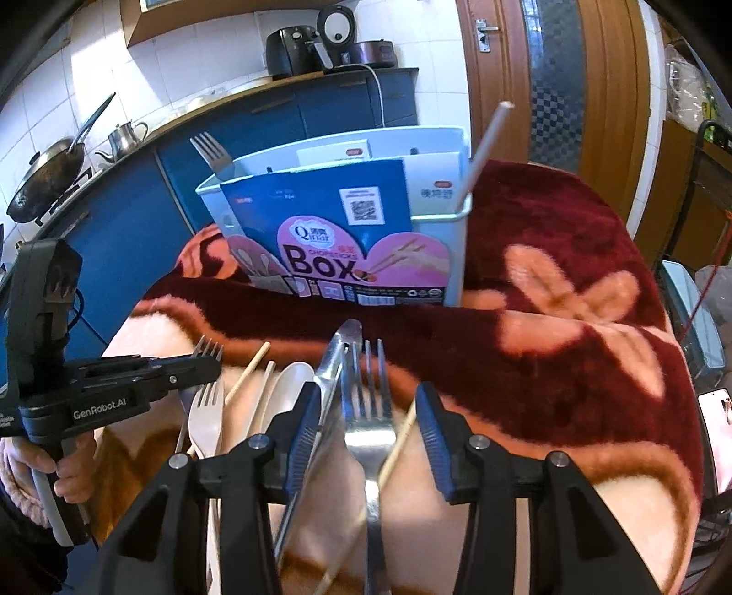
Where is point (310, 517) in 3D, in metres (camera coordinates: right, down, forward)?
(-0.028, 0.099, 0.112)

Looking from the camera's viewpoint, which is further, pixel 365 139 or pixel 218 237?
pixel 218 237

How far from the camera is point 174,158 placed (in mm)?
480

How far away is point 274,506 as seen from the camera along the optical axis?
0.12m

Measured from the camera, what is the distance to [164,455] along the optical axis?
0.464 ft

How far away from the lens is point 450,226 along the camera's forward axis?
142 mm

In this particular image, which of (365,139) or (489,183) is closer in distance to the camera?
(365,139)

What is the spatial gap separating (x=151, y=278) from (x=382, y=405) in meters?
0.71

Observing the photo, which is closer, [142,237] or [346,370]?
[346,370]

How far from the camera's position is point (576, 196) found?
0.27 meters

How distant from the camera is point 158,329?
230 mm

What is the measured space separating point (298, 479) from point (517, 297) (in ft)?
0.66

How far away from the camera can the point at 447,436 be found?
0.08m

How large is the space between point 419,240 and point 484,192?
0.685 ft

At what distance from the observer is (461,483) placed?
0.215ft

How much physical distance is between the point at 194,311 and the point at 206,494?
21.3 cm

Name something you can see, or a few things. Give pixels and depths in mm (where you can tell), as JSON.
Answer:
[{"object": "wok", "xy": [45, 179]}, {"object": "wooden door", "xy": [494, 78]}, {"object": "metal fork", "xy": [368, 408], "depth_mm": 143}, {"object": "pale blue utensil holder", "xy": [450, 243], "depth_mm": 152}, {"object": "white stick", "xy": [487, 142], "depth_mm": 97}, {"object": "white spoon", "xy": [290, 389]}]

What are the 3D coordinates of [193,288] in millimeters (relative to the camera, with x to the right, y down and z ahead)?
(-185, -32, 258)
